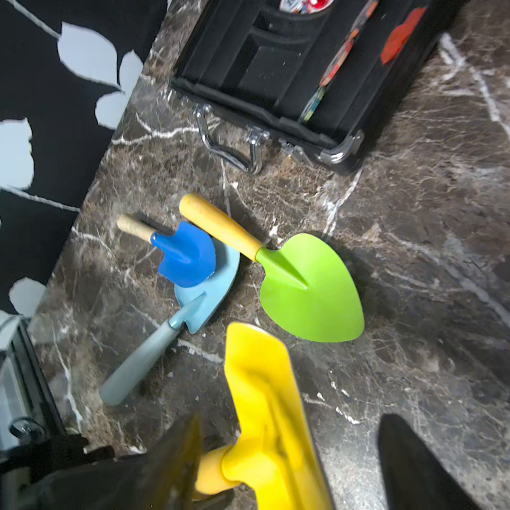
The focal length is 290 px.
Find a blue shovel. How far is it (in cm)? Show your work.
Pixel: (200, 300)
Edge pixels: (116, 404), (232, 248)
Size in pixels = sqrt((232 - 116)^2 + (404 - 248)^2) = 194 px
Physical size ≈ 19.8 cm
Distance = focal length * physical size / size in pixels = 290 * 19.8 / 194 = 29.6 cm
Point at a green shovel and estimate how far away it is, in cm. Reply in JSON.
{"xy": [310, 300], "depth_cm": 22.4}
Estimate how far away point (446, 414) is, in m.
0.165
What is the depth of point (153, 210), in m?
0.381
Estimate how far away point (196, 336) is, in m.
0.287
